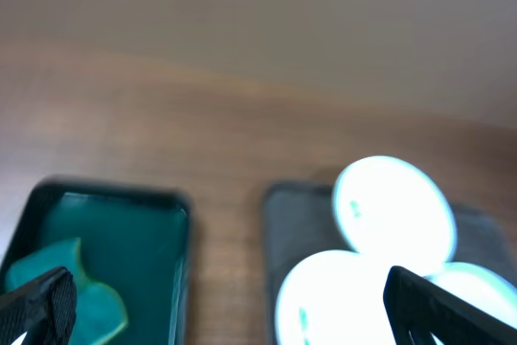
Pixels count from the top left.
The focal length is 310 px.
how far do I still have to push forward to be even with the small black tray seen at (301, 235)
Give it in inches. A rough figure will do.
About 11 inches, forward only.

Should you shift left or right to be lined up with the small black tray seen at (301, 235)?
Pretty sure it's right.

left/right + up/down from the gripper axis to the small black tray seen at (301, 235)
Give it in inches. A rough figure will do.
Go 4 inches to the right and 8 inches down.

